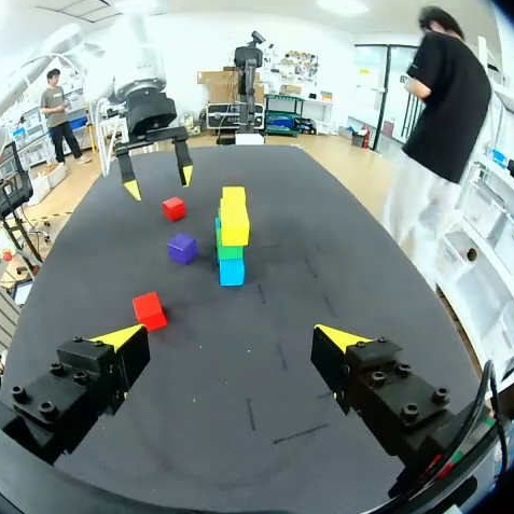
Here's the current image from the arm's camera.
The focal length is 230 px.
1. I'm about to grab the purple cube at pixel (182, 246). How wide is it? Answer in centimeters.
4.2
2. What is the direct line distance between the blue cube at pixel (233, 269) and the purple cube at pixel (182, 246)? Answer in centimeters.
8.1
3. Which is farther from the spot the photo was taken from, the purple cube at pixel (182, 246) or the red cube at pixel (147, 305)?
purple cube
4. Depth to the blue cube at pixel (233, 269), please. Answer in centimeters.
28.6
